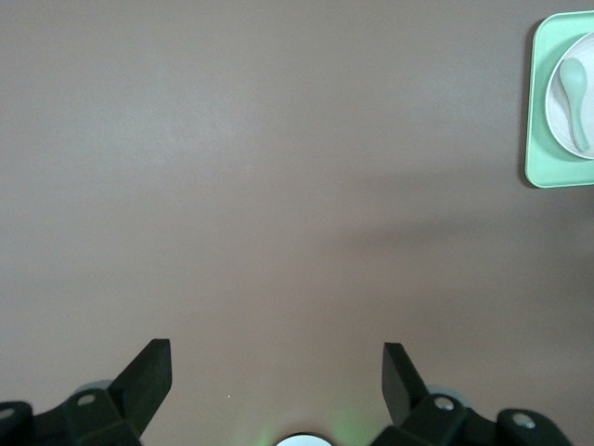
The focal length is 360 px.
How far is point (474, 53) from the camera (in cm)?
56.4
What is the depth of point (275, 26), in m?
0.552
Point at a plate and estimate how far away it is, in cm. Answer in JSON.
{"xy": [561, 124], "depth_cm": 58.2}
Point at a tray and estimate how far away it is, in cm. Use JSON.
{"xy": [551, 167], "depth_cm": 59.9}
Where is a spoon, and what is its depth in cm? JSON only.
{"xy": [572, 72], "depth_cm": 56.8}
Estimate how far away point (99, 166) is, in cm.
59.2
